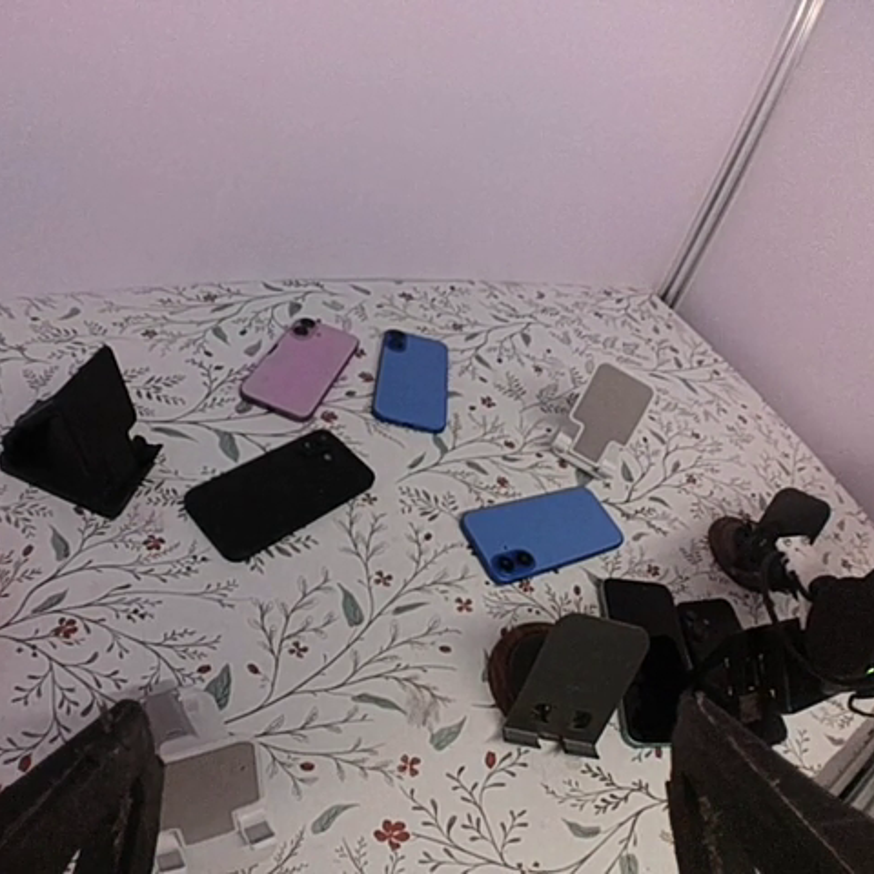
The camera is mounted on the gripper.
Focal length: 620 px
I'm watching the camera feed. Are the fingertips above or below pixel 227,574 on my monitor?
below

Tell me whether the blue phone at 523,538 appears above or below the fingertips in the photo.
above

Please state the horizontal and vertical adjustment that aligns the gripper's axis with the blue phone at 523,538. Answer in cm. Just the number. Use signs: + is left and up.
(-9.0, -20.9)

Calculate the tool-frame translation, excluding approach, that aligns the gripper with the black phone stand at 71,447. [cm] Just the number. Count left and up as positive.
(22.4, -8.1)

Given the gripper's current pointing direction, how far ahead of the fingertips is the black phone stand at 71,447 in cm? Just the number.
26.1

